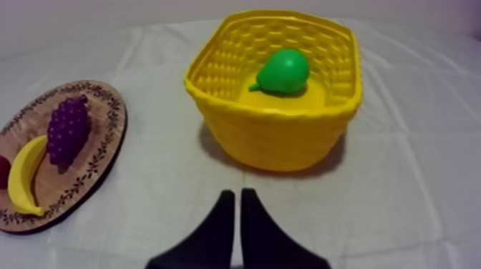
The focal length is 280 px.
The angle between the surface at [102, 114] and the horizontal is 9°.
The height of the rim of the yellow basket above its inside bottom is 102 millimeters.
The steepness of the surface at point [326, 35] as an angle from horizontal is 84°.
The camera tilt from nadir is 42°.
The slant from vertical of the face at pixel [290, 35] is 6°.
